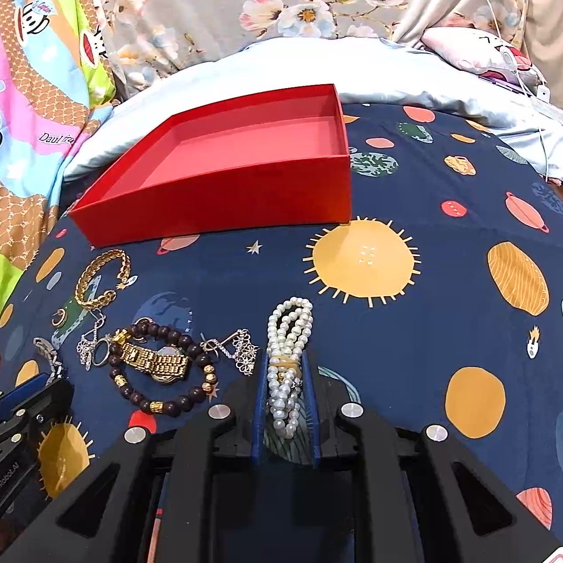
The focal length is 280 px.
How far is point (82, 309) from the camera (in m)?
0.181
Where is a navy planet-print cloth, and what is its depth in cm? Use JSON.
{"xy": [463, 281], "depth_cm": 13.8}
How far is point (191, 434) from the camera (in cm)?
6.3
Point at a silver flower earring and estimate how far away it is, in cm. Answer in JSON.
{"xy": [240, 348], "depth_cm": 14.0}
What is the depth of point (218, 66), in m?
0.733
